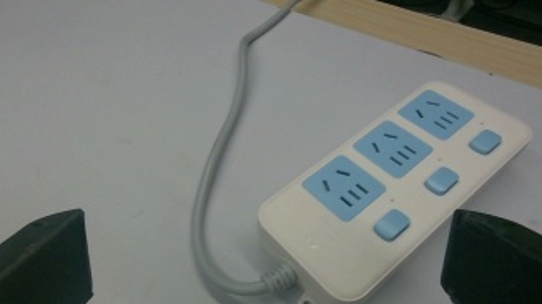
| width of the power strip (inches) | 2.9 |
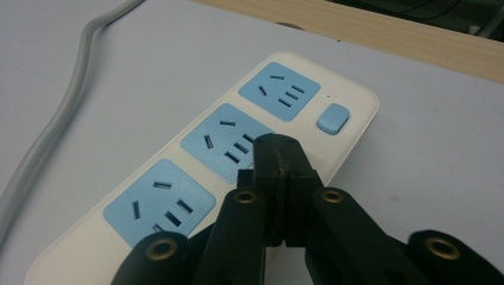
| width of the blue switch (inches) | 0.5 |
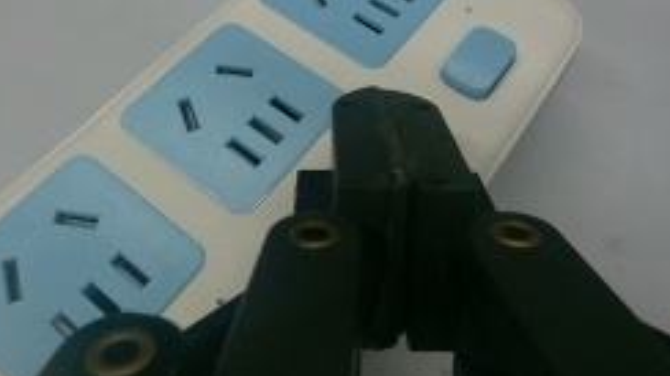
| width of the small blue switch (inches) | 0.4 |
